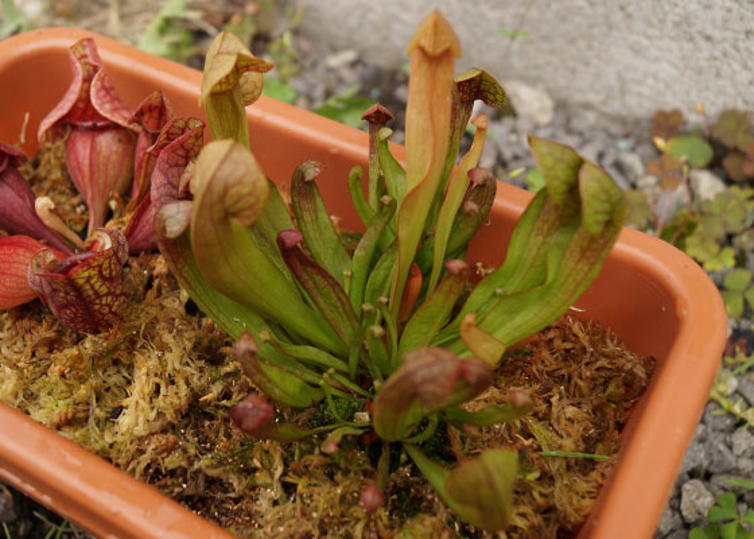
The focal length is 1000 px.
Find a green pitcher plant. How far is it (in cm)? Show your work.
Position in the image: (391, 274)
Endpoints: (160, 136), (528, 399)
Apparent size = √((528 − 160)² + (399 − 136)²) = 452 px
Physical size ≈ 17.9 cm
Depth = focal length × physical size ÷ apparent size = 1000 × 17.9 ÷ 452 = 39.6 cm
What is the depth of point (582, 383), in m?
0.442
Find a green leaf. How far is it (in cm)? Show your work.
Position in the image: (564, 262)
Endpoints: (505, 344), (618, 187)
Apparent size = √((618 − 505)² + (344 − 187)²) = 193 px
Physical size ≈ 7.3 cm
Depth = focal length × physical size ÷ apparent size = 1000 × 7.3 ÷ 193 = 37.8 cm
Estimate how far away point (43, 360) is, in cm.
45.7
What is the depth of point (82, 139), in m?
0.497
